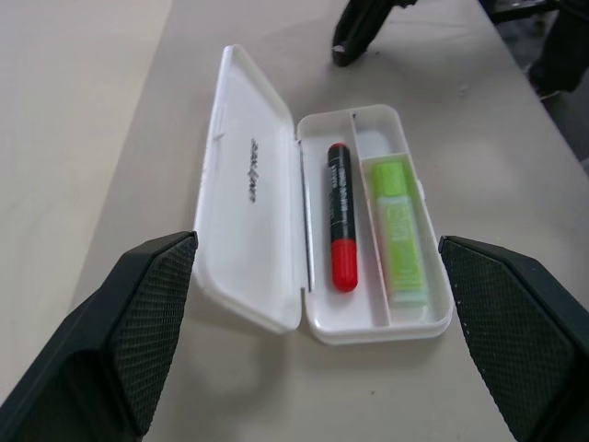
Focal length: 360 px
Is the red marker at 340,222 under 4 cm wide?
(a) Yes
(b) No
a
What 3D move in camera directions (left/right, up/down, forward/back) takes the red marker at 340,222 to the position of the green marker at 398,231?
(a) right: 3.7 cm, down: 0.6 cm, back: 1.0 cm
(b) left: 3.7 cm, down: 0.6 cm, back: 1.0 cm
a
